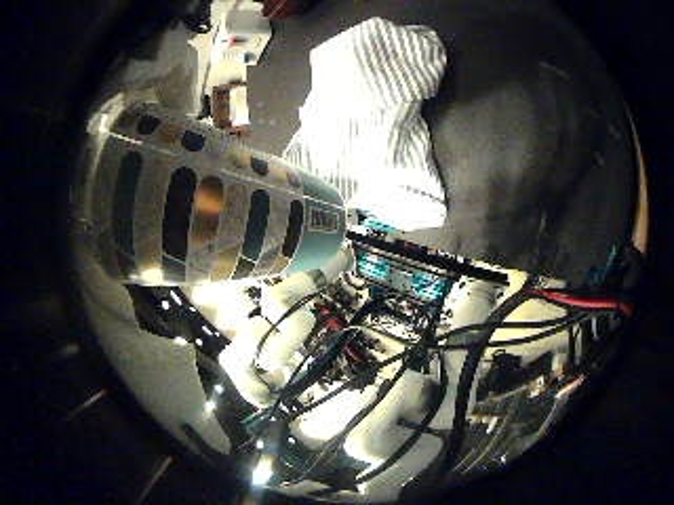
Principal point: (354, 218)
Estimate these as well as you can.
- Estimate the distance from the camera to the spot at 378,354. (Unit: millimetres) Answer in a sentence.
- From the look of it, the spot at 378,354 is 2460 mm from the camera.
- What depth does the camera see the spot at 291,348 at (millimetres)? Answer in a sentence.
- The distance between the camera and the spot at 291,348 comes out to 299 mm.
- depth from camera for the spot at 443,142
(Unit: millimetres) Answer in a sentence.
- The spot at 443,142 sits 199 mm from the camera.
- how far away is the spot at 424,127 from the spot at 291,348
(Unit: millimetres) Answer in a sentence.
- In the real scene, the spot at 291,348 and the spot at 424,127 are separated by 535 mm, point to point.
